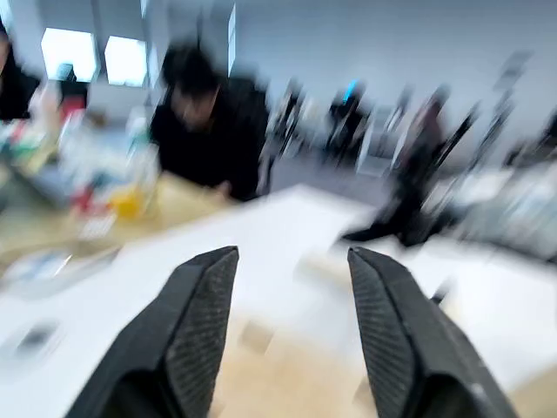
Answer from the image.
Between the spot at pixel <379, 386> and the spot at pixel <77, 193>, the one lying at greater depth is the spot at pixel <77, 193>.
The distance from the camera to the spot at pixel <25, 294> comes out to thirty-five centimetres.
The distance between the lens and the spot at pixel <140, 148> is sixty-one centimetres.
